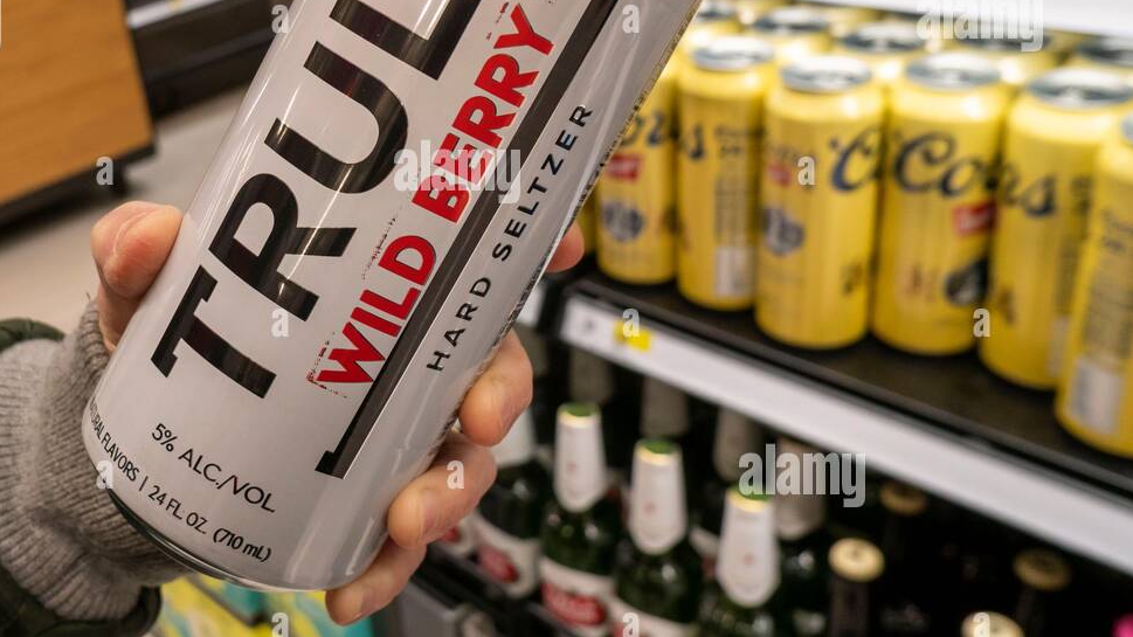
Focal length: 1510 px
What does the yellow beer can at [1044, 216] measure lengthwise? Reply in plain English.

My estimate is 0.155 m.

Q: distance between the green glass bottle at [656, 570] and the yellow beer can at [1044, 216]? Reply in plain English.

Just about 0.345 m.

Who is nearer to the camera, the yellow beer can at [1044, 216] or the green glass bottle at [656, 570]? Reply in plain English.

Pretty sure it's the yellow beer can.

